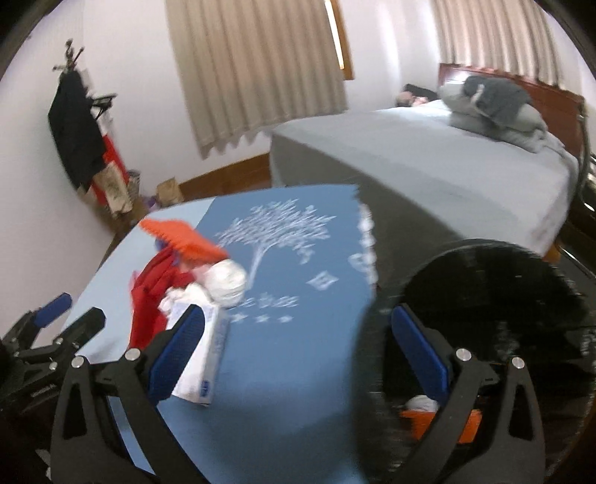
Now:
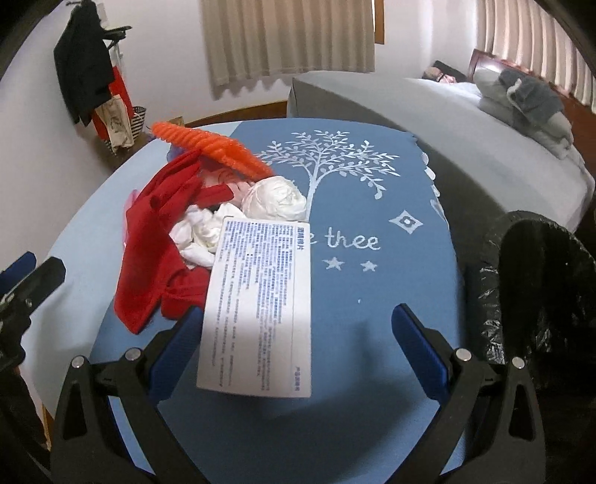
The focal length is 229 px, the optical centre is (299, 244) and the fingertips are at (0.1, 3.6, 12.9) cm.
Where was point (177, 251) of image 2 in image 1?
[163, 316]
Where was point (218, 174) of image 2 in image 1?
[187, 261]
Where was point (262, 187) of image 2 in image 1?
[213, 271]
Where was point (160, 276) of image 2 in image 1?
[154, 332]
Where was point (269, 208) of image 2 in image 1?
[216, 286]
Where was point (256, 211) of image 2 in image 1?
[211, 287]
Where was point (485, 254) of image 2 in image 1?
[390, 297]
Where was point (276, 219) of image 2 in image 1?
[222, 293]
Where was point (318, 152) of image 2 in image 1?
[267, 226]
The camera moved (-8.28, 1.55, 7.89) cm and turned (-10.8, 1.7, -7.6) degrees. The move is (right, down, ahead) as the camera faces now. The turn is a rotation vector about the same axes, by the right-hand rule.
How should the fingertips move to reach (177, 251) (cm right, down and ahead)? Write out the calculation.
Same point in image 1: (163, 316)
Lens distortion: too large to triangulate
Estimated depth ≈ 15.1 cm
Right of the camera ≈ -9.0 cm
Down from the camera ≈ 0.5 cm
Offset = (right, down, depth) - fingertips = (-9.0, 0.5, 15.1) - (0.1, 3.6, 12.9) = (-9.1, -3.1, 2.2) cm
Between the fingers? no
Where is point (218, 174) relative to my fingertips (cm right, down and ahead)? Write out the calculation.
Same point in image 1: (187, 261)
Lens distortion: too large to triangulate
Estimated depth ≈ 19.1 cm
Right of the camera ≈ -7.4 cm
Down from the camera ≈ -6.4 cm
Offset = (right, down, depth) - fingertips = (-7.4, -6.4, 19.1) - (0.1, 3.6, 12.9) = (-7.5, -10.0, 6.2) cm
Between the fingers? no
